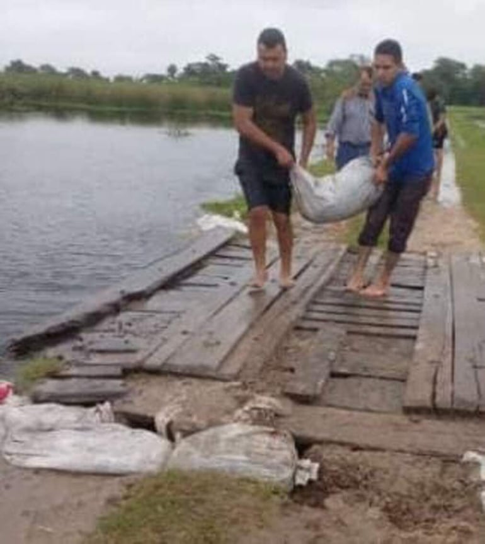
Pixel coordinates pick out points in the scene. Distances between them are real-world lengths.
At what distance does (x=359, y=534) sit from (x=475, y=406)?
4.34 ft

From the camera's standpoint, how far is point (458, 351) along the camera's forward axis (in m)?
5.59

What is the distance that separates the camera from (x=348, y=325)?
6.34 m

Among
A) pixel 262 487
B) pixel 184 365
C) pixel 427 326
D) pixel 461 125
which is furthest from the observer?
pixel 461 125

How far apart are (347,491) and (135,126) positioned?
125ft

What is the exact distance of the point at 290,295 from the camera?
7.04m

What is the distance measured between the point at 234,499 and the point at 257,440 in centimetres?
45

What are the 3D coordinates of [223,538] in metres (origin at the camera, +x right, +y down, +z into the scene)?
(-0.07, 0.95, 3.41)

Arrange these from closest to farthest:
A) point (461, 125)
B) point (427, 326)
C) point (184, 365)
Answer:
1. point (184, 365)
2. point (427, 326)
3. point (461, 125)

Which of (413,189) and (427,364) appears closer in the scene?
(427,364)

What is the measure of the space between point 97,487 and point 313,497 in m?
0.87

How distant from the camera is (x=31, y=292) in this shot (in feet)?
28.5

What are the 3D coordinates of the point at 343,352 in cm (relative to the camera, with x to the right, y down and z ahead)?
(61, 48, 573)

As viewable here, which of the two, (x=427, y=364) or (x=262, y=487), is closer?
(x=262, y=487)

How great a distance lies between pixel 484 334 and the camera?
604 centimetres

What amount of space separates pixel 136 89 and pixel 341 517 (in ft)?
182

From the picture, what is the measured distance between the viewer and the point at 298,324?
20.6 feet

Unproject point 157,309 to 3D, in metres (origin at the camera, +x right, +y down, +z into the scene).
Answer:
(-0.62, 0.28, 6.97)

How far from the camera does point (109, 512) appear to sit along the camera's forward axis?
361cm

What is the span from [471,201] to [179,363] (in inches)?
409

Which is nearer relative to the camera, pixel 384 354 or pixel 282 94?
pixel 384 354

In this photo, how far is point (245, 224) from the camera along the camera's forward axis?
1184 centimetres

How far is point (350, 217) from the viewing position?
7266mm
